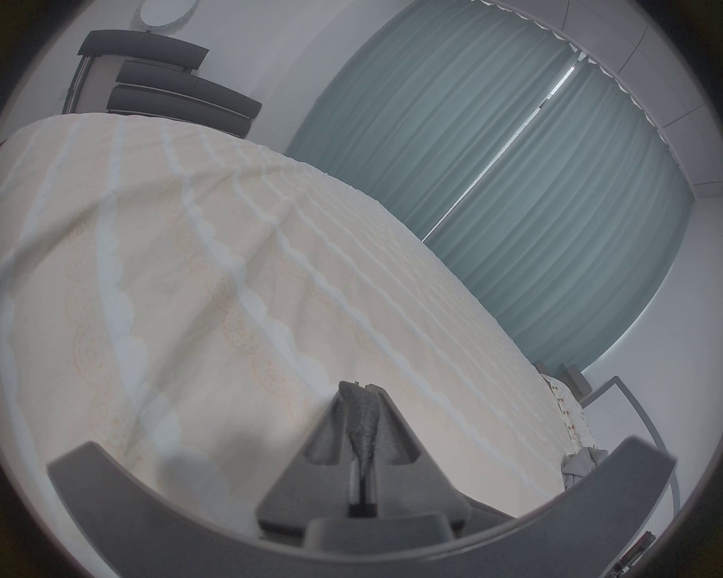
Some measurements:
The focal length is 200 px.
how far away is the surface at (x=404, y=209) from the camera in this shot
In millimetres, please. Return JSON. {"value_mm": 1338}
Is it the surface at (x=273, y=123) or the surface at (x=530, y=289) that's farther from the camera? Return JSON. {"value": "surface at (x=273, y=123)"}
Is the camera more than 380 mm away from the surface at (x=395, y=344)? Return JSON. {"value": false}
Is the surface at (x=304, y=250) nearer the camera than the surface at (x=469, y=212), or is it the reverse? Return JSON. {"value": "surface at (x=304, y=250)"}
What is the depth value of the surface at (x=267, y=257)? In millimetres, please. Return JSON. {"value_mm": 154}
